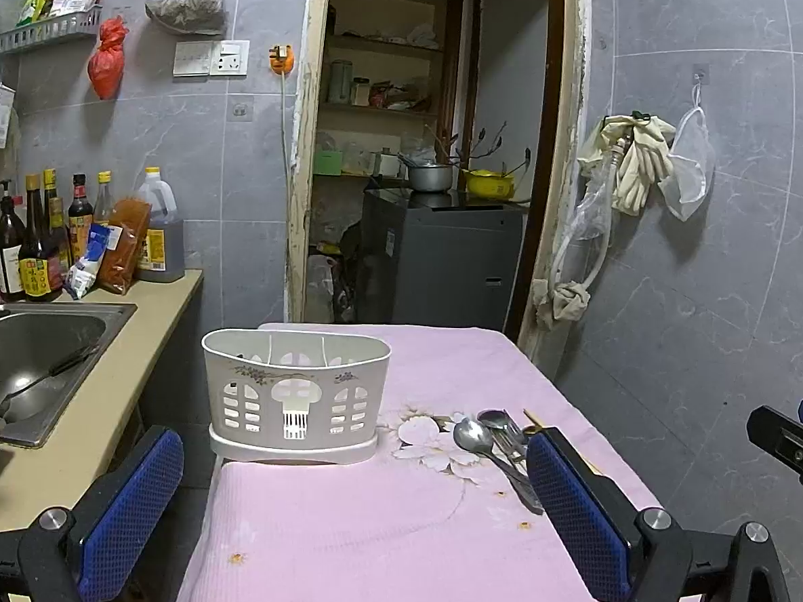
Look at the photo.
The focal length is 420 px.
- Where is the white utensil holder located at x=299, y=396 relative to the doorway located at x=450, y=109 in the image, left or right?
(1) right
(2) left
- 2
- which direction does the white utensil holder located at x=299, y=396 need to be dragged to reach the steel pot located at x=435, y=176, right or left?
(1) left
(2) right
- 2
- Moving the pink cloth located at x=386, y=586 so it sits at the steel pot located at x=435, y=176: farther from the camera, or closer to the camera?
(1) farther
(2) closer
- 1
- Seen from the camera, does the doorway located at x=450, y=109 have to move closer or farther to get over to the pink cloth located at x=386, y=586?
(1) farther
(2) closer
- 2
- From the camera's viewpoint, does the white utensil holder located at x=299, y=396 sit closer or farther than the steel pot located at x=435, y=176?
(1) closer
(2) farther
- 1
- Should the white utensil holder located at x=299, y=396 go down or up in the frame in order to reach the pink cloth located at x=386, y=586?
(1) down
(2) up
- 1
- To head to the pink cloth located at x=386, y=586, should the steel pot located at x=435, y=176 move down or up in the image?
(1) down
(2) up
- 1
